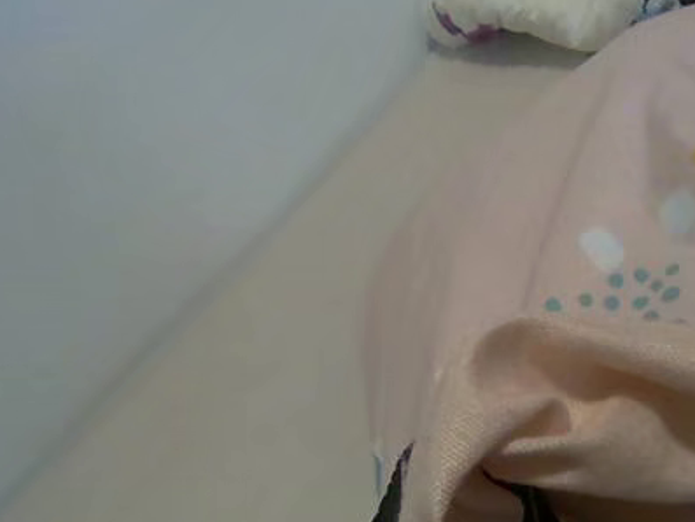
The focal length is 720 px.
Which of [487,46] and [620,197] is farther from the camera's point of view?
[487,46]

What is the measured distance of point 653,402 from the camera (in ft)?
0.242

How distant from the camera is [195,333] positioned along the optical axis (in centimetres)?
79.2

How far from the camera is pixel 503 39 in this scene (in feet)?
2.743

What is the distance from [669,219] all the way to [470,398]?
84 mm

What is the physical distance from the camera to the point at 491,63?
2.693ft

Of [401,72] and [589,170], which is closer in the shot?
[589,170]

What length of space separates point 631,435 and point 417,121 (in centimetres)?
77.7

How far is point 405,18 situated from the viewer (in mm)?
888

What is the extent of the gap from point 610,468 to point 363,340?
1.784 feet

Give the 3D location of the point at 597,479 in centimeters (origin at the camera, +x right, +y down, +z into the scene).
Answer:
(2.7, 2.4, 7.4)

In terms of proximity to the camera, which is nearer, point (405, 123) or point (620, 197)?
point (620, 197)

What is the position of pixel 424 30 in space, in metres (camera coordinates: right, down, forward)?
(0.096, -0.283, 0.901)

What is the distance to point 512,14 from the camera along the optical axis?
0.745 meters

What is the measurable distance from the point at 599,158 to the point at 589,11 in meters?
0.587

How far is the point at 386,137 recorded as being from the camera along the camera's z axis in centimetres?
84.3

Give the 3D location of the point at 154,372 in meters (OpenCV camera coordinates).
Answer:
(-0.208, 0.122, 0.787)

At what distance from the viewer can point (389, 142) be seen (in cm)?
83.1

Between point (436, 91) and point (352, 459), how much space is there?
1.573 ft

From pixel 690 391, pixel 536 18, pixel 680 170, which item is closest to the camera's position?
pixel 690 391

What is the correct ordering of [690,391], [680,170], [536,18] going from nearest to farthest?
[690,391] < [680,170] < [536,18]

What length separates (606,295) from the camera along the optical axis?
0.130 m
